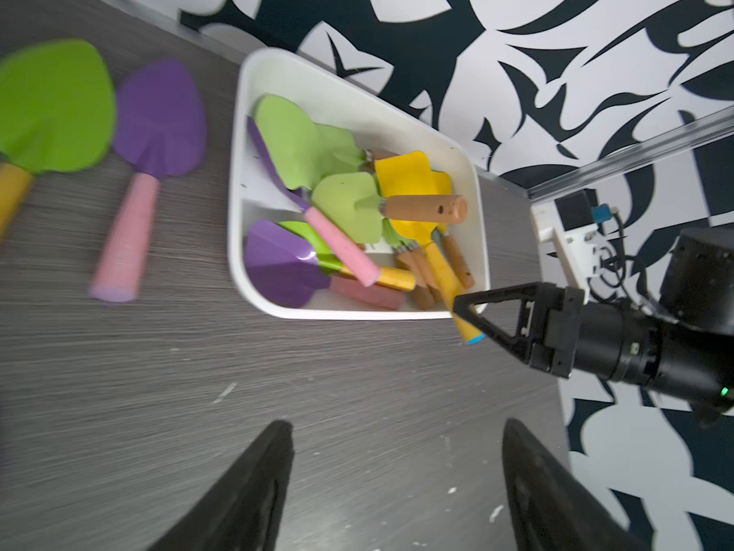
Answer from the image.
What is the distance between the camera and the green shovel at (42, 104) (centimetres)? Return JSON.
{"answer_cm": 23.5}
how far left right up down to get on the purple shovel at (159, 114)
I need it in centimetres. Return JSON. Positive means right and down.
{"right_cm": -21.1, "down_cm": -7.7}
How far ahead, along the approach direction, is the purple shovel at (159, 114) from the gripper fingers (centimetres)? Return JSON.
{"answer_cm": 24.8}
